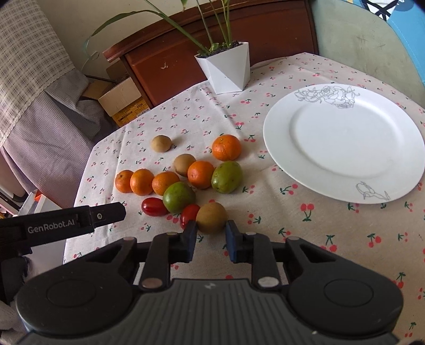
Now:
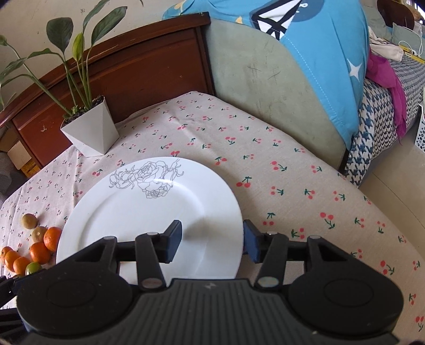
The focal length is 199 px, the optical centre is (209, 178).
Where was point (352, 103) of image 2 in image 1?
out of view
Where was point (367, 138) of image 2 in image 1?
out of view
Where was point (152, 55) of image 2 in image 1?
[273, 16]
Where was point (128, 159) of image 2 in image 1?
[276, 92]
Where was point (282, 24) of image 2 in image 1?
[387, 10]
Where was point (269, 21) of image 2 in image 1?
[376, 6]
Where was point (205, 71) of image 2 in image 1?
[312, 37]
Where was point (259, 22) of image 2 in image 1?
[368, 4]
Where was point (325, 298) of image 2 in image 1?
on the gripper
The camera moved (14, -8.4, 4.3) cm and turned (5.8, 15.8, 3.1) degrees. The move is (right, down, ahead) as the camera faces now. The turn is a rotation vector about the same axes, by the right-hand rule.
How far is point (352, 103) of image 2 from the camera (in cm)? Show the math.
Match in image 1: out of view, so can't triangulate
Estimated depth ≈ 17.3 cm
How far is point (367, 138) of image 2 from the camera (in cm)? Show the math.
Match in image 1: out of view, so can't triangulate
Estimated depth ≈ 23.2 cm
